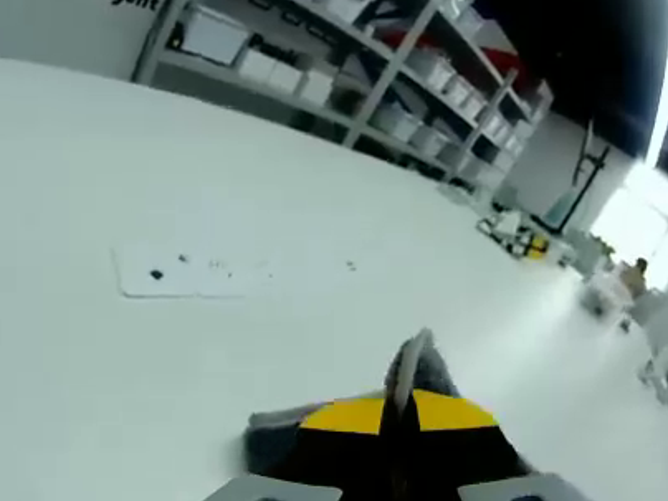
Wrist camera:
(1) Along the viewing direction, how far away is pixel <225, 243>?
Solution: Approximately 33.2 centimeters.
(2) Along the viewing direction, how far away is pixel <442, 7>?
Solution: Approximately 238.7 centimeters.
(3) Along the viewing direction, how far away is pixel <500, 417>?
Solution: Approximately 28.3 centimeters.
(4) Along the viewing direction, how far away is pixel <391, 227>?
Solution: Approximately 62.5 centimeters.
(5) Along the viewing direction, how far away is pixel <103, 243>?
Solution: Approximately 23.9 centimeters.
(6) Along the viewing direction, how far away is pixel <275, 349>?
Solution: Approximately 24.9 centimeters.
